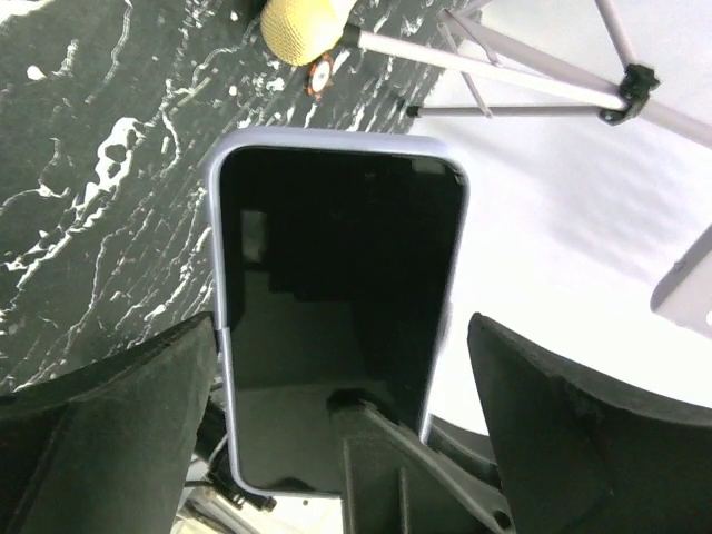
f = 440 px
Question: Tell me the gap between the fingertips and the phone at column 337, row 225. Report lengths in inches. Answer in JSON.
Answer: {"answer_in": 1.6}

